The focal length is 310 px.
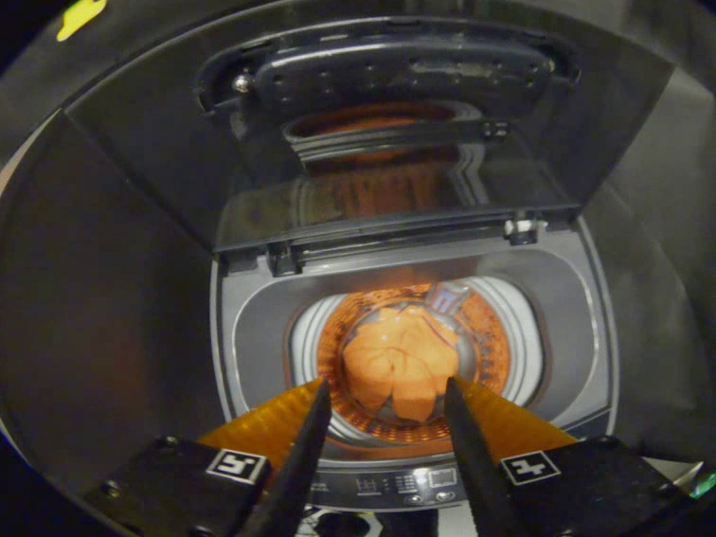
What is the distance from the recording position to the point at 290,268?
237 mm

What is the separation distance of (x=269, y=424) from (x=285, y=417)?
11 millimetres

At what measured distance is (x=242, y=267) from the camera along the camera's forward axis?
0.816ft

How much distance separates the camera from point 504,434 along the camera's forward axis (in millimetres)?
86

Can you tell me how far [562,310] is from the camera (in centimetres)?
23.5

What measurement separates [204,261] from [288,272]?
0.090 metres

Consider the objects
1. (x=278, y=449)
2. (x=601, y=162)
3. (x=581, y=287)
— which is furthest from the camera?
(x=581, y=287)

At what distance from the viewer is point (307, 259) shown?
24.3 cm

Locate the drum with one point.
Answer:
[491,349]

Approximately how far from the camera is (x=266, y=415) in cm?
11.4

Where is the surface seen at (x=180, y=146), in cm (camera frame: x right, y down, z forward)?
(-10.5, -7.8, 13.9)

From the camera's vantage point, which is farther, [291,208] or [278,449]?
[291,208]

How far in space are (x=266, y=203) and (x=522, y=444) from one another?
0.210 meters

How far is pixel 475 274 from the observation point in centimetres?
26.8

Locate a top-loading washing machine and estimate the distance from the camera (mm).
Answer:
[585,335], 208 mm

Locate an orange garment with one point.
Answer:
(401, 364)

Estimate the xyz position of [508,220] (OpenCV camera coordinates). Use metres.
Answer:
(0.127, -0.048, 0.236)

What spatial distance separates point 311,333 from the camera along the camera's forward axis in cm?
27.2

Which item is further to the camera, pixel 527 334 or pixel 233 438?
pixel 527 334

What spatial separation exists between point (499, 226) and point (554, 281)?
8.3cm
